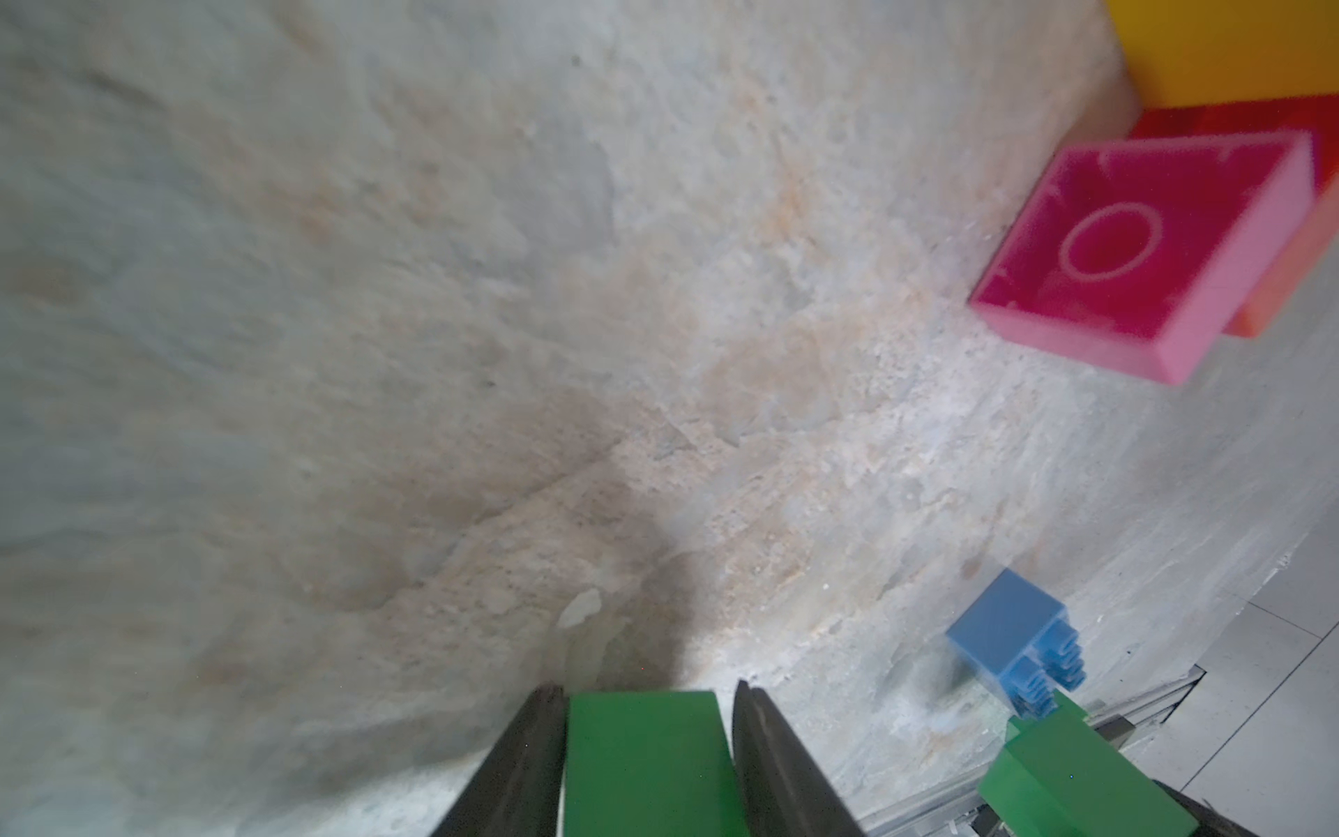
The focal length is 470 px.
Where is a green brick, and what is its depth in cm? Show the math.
Location: (648, 754)
Endpoints: (566, 764), (731, 764)
Apparent span = 731 - 566 = 165 px
True span: about 2.9 cm
Depth = focal length * true span / apparent span = 470 * 2.9 / 165 = 8.3 cm
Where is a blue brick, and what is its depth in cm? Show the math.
Location: (1015, 637)
Endpoints: (987, 682), (1063, 606)
Apparent span = sqrt((1063 - 987)^2 + (682 - 606)^2) = 107 px
True span: about 3.2 cm
Depth = focal length * true span / apparent span = 470 * 3.2 / 107 = 14.1 cm
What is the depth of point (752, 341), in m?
0.08
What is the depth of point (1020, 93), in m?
0.08
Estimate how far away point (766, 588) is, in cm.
10.5
